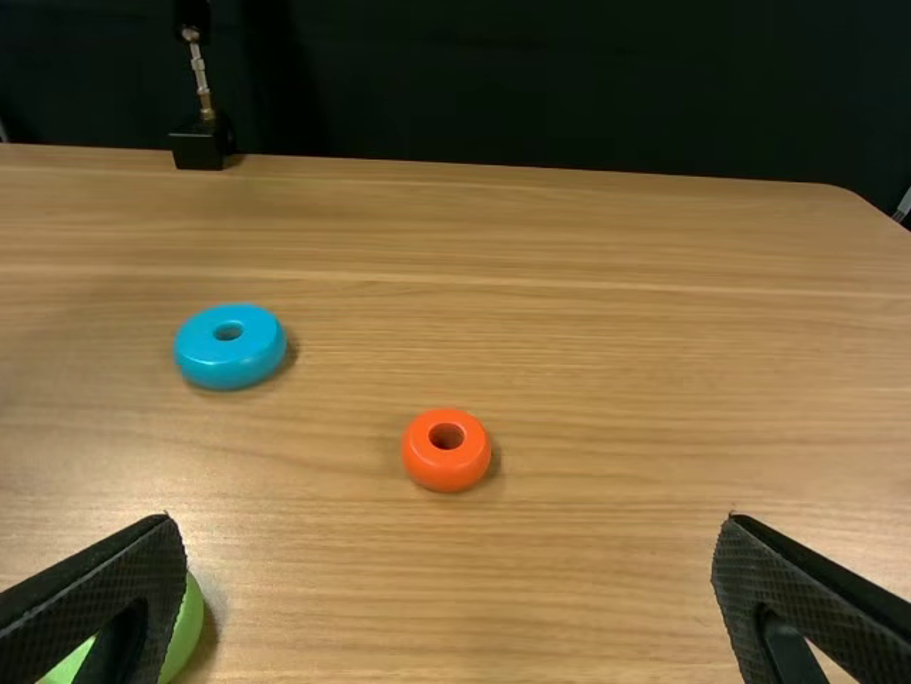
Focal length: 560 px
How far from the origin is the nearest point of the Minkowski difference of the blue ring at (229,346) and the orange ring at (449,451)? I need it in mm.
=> 94
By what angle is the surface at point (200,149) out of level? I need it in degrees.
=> 79
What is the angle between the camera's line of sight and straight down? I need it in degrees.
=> 51
